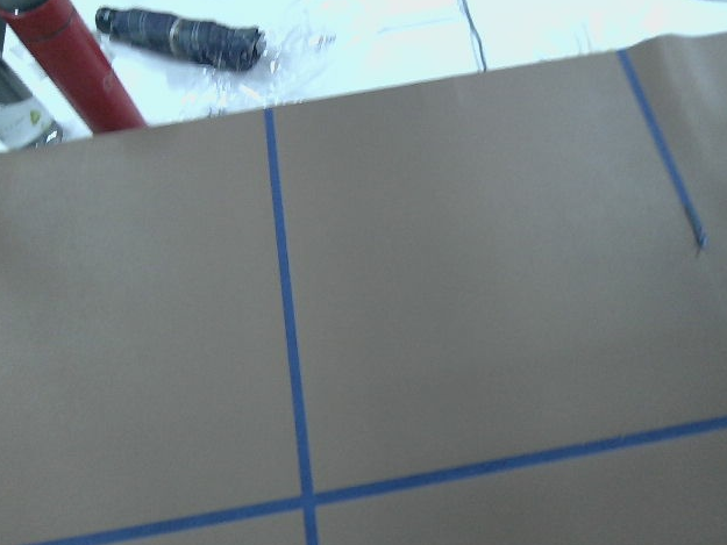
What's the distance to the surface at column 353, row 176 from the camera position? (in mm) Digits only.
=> 577
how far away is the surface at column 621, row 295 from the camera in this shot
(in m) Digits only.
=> 0.51
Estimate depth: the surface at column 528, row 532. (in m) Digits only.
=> 0.43
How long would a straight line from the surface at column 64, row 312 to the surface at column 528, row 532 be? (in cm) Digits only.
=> 46
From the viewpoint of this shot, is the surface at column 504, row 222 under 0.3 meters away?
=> Nope
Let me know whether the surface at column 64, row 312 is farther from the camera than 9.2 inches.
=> Yep
